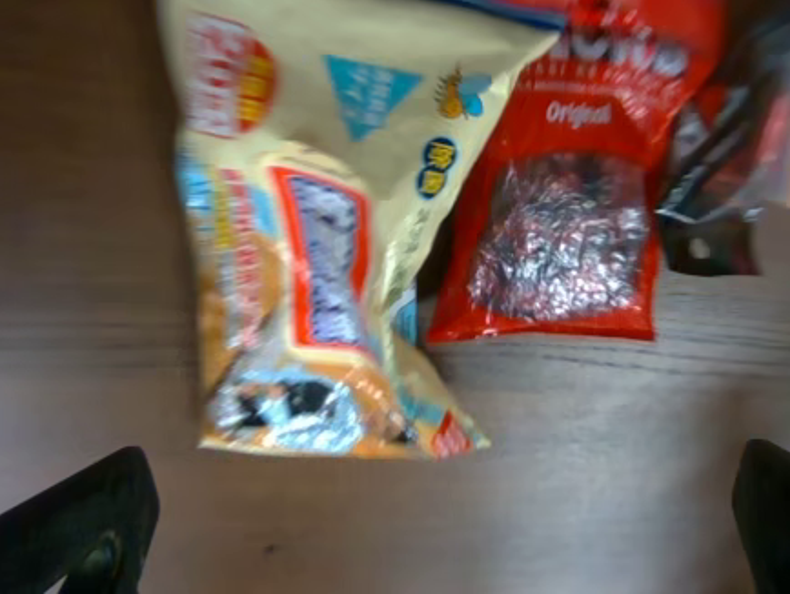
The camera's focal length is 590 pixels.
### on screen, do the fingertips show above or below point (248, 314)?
below

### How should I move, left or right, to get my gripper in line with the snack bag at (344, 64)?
left

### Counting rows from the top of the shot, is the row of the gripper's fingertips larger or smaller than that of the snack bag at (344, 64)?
larger

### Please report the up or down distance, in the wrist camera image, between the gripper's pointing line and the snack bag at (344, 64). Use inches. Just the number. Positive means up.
1.8

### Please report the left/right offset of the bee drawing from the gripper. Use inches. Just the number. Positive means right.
0.1

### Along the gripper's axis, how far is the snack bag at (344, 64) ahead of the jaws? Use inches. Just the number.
5.3

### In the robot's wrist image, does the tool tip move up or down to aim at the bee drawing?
up

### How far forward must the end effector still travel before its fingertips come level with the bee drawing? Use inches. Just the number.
5.3

